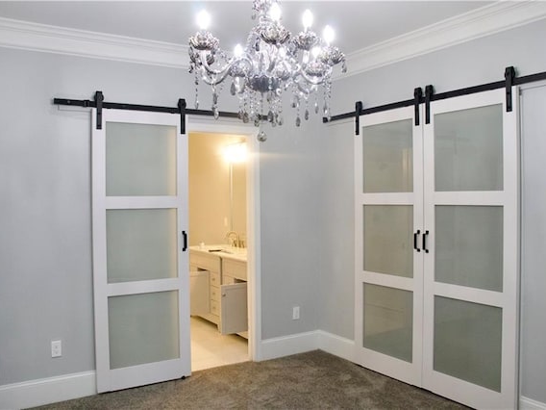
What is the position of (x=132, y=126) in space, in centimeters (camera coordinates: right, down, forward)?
(-109, -61, 380)

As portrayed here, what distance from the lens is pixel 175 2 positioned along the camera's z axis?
3.05m

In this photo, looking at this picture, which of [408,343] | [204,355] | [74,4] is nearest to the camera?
[74,4]

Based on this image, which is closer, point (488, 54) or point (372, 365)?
point (488, 54)

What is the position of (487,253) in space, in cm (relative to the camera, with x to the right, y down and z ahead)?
(143, 32, 322)

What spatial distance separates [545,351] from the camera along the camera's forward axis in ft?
9.60

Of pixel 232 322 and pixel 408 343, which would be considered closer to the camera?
pixel 408 343

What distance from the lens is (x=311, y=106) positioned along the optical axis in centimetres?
461

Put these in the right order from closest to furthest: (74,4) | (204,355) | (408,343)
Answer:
1. (74,4)
2. (408,343)
3. (204,355)

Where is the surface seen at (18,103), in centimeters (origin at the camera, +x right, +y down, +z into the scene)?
(-177, -71, 345)

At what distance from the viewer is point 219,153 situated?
6.23 m

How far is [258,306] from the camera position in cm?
435

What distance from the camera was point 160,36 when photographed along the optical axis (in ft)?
12.1

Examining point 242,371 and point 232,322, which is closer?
point 242,371

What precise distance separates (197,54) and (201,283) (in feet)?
12.5

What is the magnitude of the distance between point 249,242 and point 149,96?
150 centimetres

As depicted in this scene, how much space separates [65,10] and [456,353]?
350 cm

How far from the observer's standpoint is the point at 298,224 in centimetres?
456

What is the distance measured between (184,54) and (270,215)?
155cm

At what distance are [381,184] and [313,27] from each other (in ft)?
4.41

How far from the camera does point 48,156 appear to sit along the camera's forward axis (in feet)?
11.6

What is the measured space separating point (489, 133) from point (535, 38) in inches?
24.4

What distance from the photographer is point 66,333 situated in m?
3.60
